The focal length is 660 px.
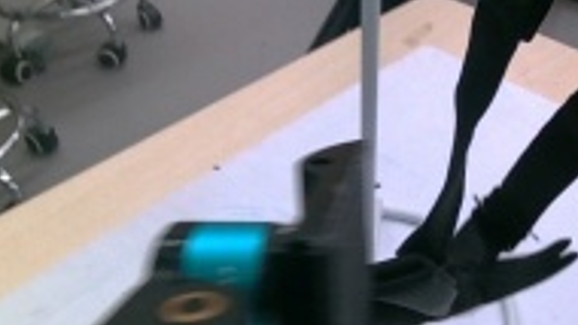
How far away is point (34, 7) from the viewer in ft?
5.47

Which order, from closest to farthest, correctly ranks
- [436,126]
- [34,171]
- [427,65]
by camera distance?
[436,126] → [427,65] → [34,171]

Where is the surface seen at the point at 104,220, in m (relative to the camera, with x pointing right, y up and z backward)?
(-0.097, -0.032, -0.385)

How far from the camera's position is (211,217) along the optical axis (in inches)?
13.95

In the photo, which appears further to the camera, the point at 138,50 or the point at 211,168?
the point at 138,50

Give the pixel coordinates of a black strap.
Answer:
[567, 126]

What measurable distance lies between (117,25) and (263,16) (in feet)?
1.22

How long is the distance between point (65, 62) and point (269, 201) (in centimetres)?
143.1

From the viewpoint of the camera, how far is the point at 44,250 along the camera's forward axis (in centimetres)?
37.1

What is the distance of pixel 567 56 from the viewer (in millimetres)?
501

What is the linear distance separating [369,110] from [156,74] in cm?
147.5

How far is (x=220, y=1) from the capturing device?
191.4 cm

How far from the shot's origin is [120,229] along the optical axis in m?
0.35

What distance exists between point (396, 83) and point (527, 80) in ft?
0.35

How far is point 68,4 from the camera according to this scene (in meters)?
1.68

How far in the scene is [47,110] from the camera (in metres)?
1.53

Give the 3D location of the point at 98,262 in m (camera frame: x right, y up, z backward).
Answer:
(-0.087, -0.048, -0.335)

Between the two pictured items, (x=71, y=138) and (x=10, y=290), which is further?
(x=71, y=138)
